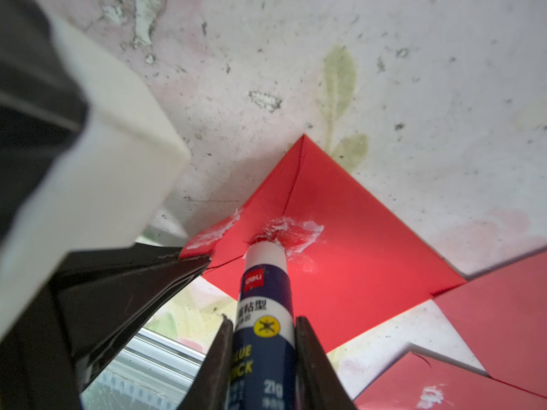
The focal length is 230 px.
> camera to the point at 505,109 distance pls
Close to 0.091 m.
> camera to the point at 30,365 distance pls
Close to 0.060 m.
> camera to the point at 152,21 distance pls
Close to 0.093 m.
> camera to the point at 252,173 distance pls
Close to 0.118 m.
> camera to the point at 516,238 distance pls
Close to 0.113 m.
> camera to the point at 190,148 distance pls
Close to 0.116 m.
